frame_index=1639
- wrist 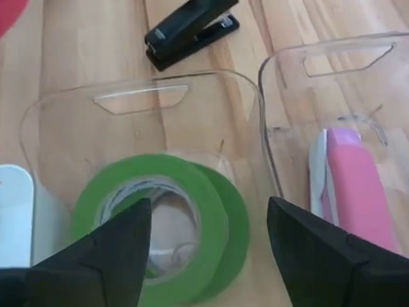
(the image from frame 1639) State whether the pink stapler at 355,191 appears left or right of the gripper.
Right.
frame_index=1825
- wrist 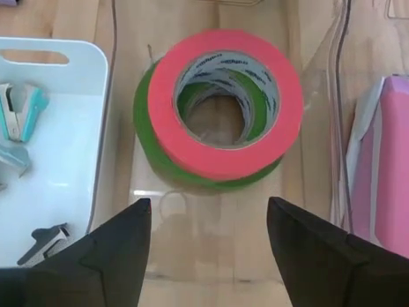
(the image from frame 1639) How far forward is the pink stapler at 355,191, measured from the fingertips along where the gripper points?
102 millimeters.
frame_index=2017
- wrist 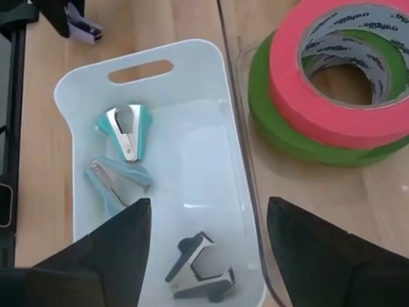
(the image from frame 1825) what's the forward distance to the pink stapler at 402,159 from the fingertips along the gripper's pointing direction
112 millimeters.
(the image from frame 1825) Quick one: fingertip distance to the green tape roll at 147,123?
138 millimeters.
